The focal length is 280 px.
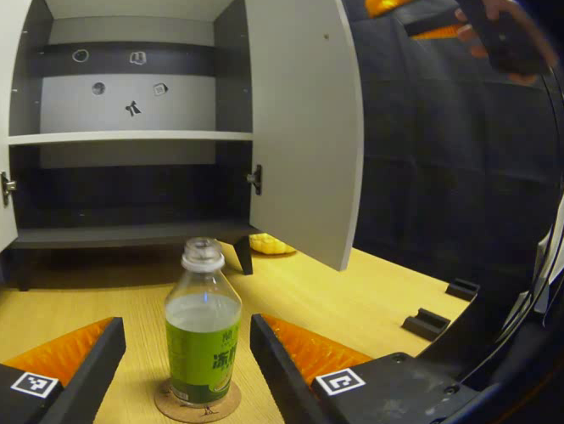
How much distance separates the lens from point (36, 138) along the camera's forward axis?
11.36 inches

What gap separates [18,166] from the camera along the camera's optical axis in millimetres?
318

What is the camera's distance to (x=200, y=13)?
56.9 cm

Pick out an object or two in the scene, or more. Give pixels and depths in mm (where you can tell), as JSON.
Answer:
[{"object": "clear bottle", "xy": [202, 325]}, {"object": "cabinet", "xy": [136, 138], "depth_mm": 394}, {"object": "round cork coaster", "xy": [198, 413]}]

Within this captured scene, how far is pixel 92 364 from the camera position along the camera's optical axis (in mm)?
76

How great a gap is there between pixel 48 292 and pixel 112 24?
820 millimetres

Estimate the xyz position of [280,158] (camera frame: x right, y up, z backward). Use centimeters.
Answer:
(0.0, 10.1, -45.5)

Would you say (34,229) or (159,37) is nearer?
(34,229)

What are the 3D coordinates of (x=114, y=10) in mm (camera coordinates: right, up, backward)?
(-396, 643, -443)

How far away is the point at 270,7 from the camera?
387 millimetres

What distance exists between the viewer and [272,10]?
38.4cm

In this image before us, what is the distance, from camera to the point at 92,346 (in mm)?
89

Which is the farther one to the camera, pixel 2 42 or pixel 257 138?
pixel 257 138

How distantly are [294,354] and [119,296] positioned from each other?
44.9 cm

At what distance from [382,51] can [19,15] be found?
55.49 inches

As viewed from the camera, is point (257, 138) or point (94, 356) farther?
point (257, 138)

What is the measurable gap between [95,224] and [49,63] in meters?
0.539

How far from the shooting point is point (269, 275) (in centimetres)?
60.2
